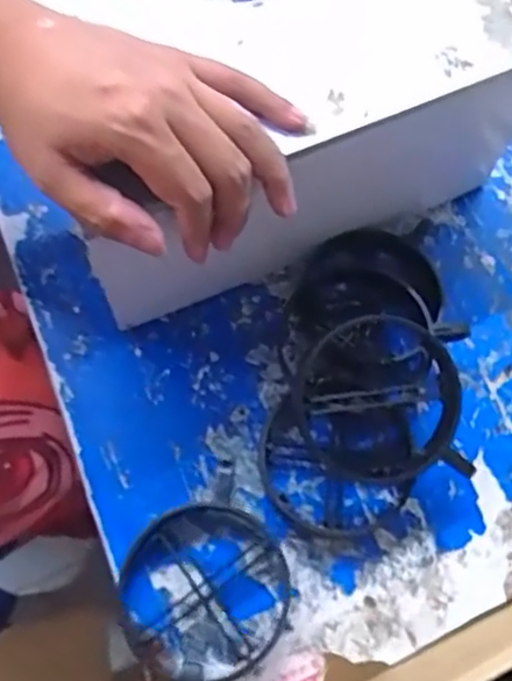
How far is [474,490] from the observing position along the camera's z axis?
1.592ft

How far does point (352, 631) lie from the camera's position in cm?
45.9

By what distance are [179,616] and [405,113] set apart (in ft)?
1.06

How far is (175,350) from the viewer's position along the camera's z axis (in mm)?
511

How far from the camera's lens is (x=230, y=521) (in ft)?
1.54

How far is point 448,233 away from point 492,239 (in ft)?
0.11

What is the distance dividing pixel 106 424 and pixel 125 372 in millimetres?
38

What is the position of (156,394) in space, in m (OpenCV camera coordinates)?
(-0.067, 0.036, 0.501)

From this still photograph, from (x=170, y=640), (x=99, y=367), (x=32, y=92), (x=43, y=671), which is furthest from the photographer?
(x=43, y=671)

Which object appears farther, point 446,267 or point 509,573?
point 446,267

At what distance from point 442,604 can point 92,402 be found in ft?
0.85

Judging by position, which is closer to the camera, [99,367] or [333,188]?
[333,188]

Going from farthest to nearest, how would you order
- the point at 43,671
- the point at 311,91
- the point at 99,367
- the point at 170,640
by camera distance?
1. the point at 43,671
2. the point at 99,367
3. the point at 170,640
4. the point at 311,91

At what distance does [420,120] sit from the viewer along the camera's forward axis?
410mm

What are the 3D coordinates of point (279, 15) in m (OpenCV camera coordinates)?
(0.014, -0.192, 0.420)

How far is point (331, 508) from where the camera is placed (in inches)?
18.91

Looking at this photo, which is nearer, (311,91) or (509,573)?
(311,91)

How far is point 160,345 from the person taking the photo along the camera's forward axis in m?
0.51

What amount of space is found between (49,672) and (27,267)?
604 millimetres

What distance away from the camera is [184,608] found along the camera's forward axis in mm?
456

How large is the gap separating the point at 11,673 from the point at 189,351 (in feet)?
2.01

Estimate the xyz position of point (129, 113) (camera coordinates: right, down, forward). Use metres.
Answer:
(-0.057, -0.103, 0.326)

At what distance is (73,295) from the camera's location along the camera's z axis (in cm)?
52.4
